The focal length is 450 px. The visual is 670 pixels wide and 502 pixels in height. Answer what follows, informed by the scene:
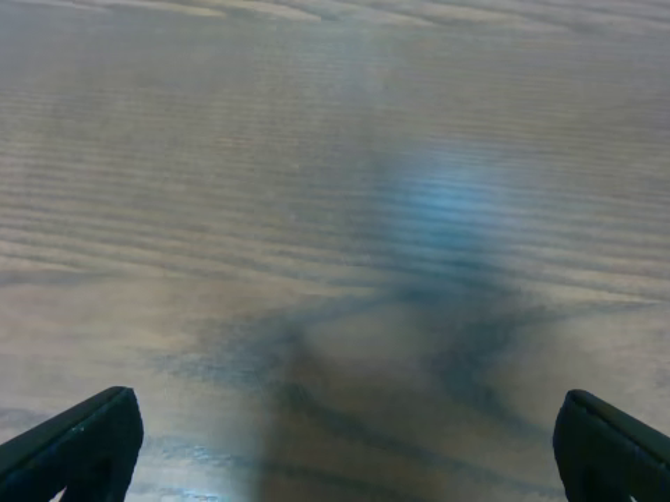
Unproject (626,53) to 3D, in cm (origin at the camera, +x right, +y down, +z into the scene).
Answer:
(17.9, -12.2, 27.3)

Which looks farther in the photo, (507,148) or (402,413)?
(507,148)

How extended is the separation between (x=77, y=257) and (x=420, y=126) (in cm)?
18.8

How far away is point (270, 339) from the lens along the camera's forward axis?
0.657 ft

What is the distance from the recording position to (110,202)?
23.2cm

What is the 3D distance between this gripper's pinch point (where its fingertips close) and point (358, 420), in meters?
0.097

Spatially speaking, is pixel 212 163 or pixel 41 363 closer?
pixel 41 363

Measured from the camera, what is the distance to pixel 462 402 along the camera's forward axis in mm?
188

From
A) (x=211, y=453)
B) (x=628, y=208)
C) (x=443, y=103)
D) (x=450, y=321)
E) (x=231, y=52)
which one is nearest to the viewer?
(x=211, y=453)

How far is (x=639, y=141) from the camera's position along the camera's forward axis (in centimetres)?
24.4

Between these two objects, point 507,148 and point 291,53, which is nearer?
point 507,148

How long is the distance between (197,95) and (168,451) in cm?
18.9

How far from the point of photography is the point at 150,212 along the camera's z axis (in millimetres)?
229

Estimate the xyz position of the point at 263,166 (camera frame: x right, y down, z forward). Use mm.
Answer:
(-38, -44, 240)

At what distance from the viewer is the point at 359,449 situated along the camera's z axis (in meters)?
0.181

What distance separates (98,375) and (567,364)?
202 millimetres

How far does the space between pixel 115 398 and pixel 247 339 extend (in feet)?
0.372

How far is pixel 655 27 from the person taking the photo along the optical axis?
282 millimetres

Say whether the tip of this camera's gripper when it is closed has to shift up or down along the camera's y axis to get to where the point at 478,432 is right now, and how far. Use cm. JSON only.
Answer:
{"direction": "down", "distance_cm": 4.0}

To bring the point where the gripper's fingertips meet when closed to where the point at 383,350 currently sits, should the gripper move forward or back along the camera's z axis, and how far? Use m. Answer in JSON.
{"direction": "forward", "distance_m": 0.102}

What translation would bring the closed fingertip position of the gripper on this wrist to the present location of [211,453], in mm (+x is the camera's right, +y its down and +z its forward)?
(-50, 47, 86)

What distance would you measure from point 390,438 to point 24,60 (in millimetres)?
300

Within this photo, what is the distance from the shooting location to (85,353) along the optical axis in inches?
7.84

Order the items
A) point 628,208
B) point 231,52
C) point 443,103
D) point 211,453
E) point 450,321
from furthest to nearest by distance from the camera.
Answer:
point 231,52, point 443,103, point 628,208, point 450,321, point 211,453

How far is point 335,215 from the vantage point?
8.93 inches

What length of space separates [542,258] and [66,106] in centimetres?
27.1

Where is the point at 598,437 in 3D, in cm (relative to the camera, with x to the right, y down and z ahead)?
(4.6, 3.3, 7.8)
